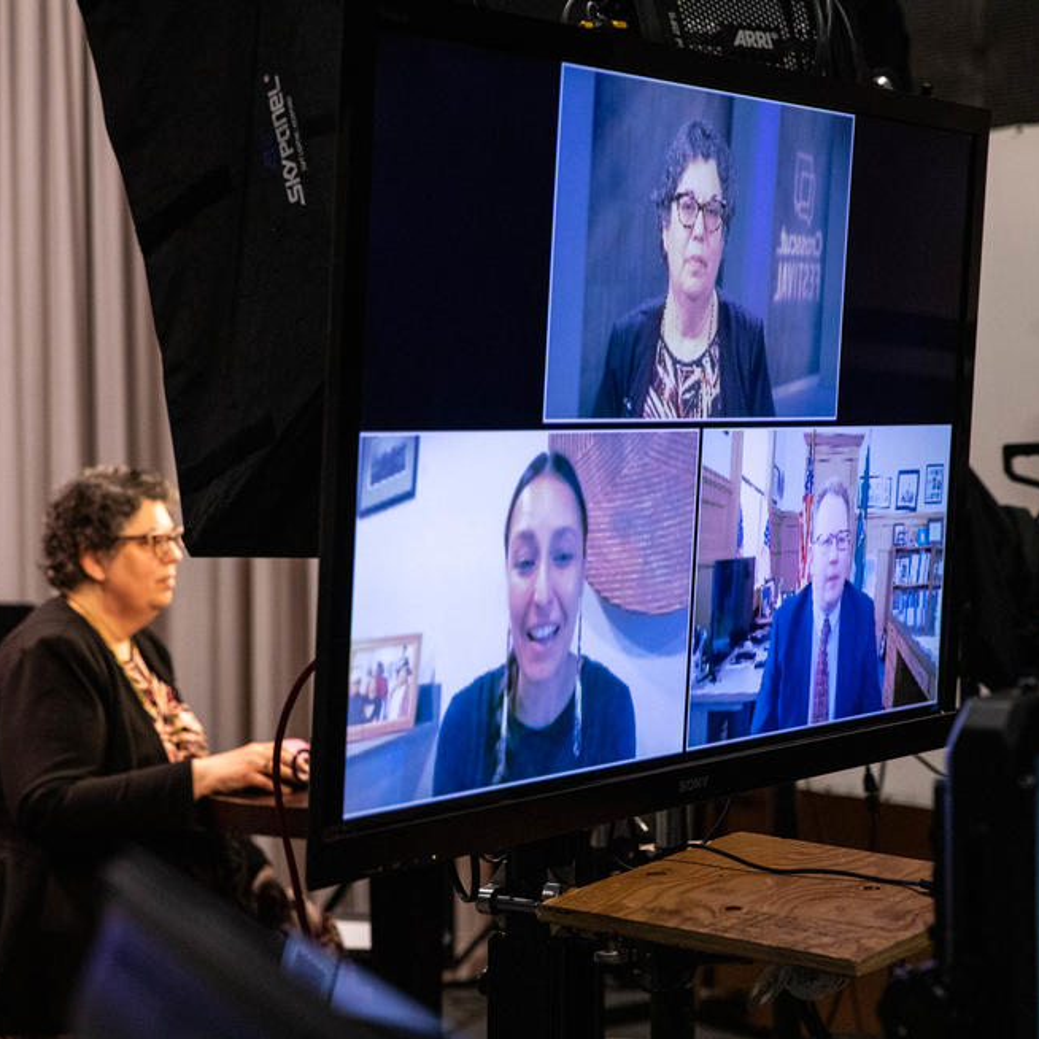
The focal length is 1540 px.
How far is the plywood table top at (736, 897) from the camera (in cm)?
152.0
